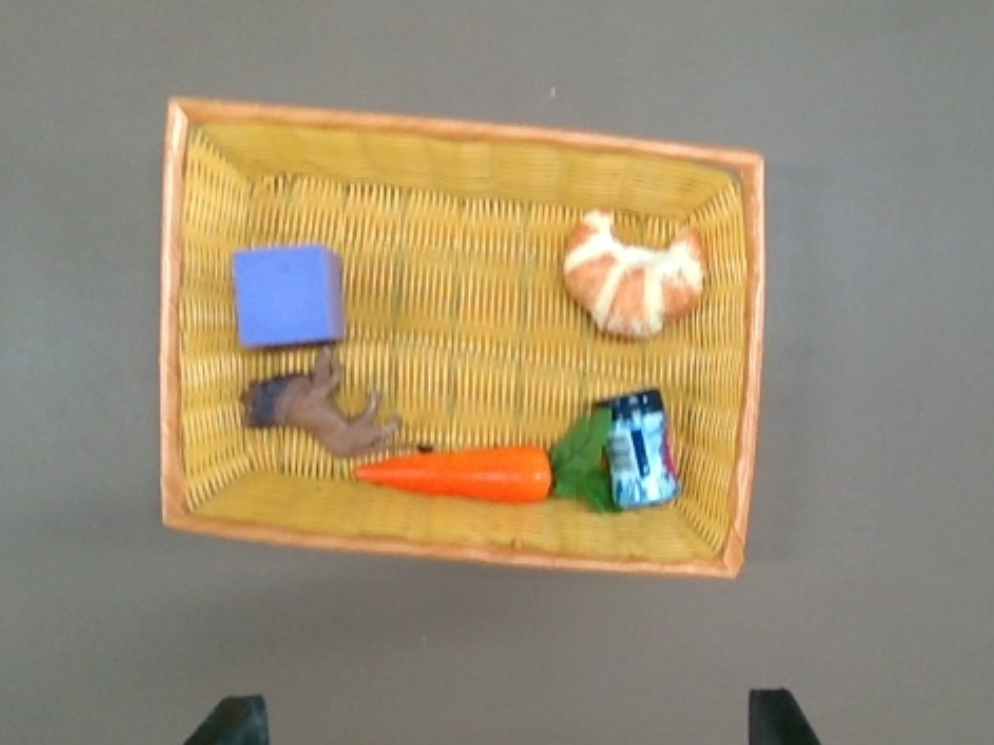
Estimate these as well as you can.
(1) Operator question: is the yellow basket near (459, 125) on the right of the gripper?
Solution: No.
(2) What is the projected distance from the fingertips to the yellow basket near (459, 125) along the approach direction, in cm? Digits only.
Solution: 39.2
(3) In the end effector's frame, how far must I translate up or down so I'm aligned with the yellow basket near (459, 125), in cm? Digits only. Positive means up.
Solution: 19.8
